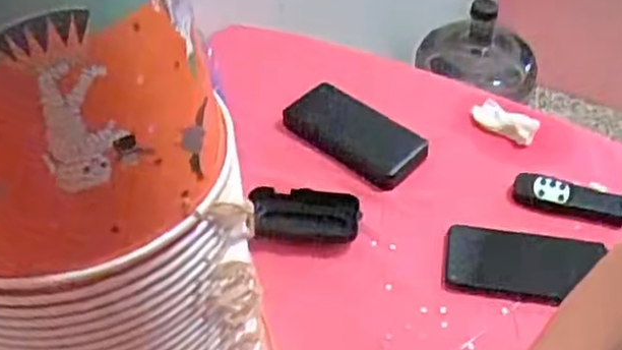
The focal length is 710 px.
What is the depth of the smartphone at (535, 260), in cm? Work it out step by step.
Edge pixels: (446, 236), (604, 256)
Real span across the line of sight ≈ 15.0 cm
Apparent span = √((604 - 446)² + (256 - 236)²) = 159 px
Depth = focal length × real span / apparent span = 710 × 15.0 / 159 = 67.0 cm
